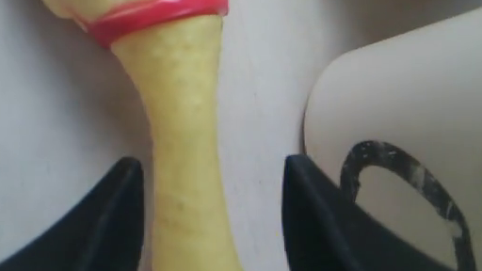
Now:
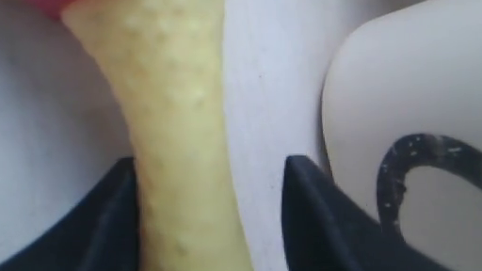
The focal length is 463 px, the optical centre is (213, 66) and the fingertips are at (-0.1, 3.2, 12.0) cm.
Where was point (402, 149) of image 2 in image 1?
[357, 152]
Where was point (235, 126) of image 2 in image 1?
[233, 132]
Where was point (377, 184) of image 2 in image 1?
[340, 181]
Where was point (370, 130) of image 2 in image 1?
[336, 137]
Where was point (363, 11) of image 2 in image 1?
[345, 43]
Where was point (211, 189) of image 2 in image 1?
[202, 168]
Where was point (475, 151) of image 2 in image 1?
[405, 154]
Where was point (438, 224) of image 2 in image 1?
[382, 211]
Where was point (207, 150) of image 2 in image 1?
[201, 140]
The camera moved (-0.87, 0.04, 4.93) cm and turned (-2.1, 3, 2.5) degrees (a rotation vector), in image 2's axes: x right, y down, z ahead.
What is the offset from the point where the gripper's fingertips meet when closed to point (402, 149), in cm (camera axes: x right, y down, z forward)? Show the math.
In image 1: (357, 152)
Lens distortion: small
With the camera's turn undone = (357, 152) rotated by (2.1, -3, -2.5) degrees = (333, 128)
Disparity in x = 333 - 402 = -69 px
Pixels from centre = 333 - 213 = 120 px
Depth = (focal length · move right - pixels from centre · move ahead) / disparity = (463 · (-0.87) - 120 · 4.93) / (-69) = (-402.81 - 591.6) / (-69) = -994.41 / (-69) = 14.4 cm
Right of the camera = (x - centre x) · depth / focal length = (402 - 213) · 14.4 / 463 = 5.9 cm
Down from the camera = (y - centre y) · depth / focal length = (149 - 66) · 14.4 / 463 = 2.6 cm
Offset = (right, down, depth) - fingertips = (5.9, 2.6, 14.4) - (-0.1, 3.2, 12.0) = (6.0, -0.6, 2.4) cm
Is that point where the fingertips would close? no
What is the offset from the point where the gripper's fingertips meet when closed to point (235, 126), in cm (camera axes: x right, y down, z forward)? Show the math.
In image 1: (233, 132)
Lens distortion: small
With the camera's turn undone = (233, 132) rotated by (2.1, -3, -2.5) degrees = (211, 114)
Disparity in x = 211 - 235 = -24 px
Pixels from centre = 211 - 213 = -2 px
Depth = (focal length · move right - pixels from centre · move ahead) / disparity = (463 · (-0.87) - (-2) · 4.93) / (-24) = (-402.81 - (-9.86)) / (-24) = -392.95 / (-24) = 16.4 cm
Right of the camera = (x - centre x) · depth / focal length = (235 - 213) · 16.4 / 463 = 0.8 cm
Down from the camera = (y - centre y) · depth / focal length = (126 - 66) · 16.4 / 463 = 2.1 cm
Offset = (right, down, depth) - fingertips = (0.8, 2.1, 16.4) - (-0.1, 3.2, 12.0) = (0.9, -1.1, 4.4) cm
Is that point where the fingertips would close? no
